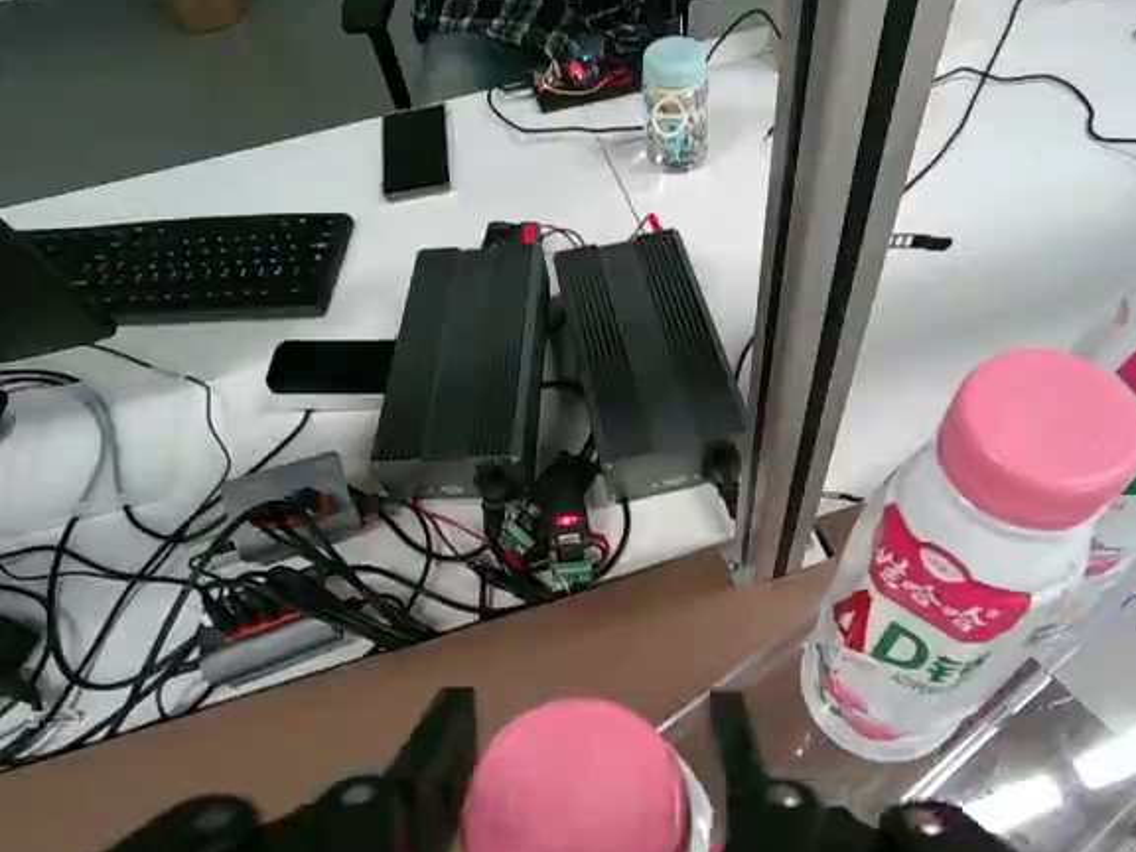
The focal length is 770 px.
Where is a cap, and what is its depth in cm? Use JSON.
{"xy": [1040, 434], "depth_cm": 16.6}
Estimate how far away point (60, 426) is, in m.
0.706
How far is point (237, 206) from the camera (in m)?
0.867
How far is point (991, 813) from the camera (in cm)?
46.0
